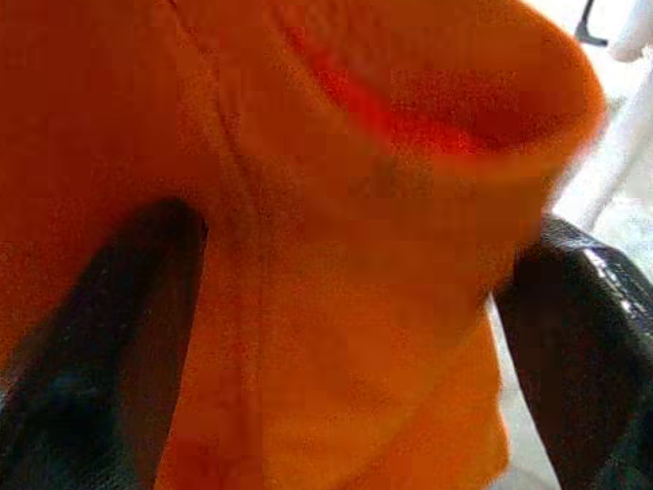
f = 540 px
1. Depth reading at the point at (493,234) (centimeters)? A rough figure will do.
8 centimetres
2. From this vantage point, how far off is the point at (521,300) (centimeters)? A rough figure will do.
8 centimetres
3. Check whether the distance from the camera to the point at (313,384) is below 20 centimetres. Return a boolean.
true
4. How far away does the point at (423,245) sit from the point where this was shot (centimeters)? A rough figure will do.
8 centimetres
